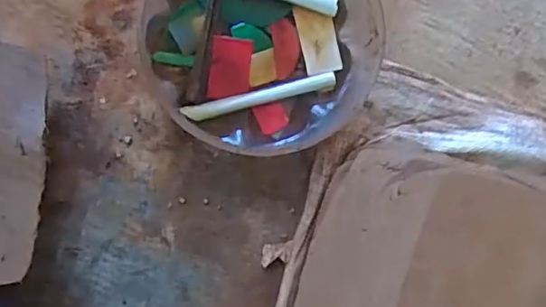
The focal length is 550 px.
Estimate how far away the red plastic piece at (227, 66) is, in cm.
61.9
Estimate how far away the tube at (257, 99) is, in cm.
63.2
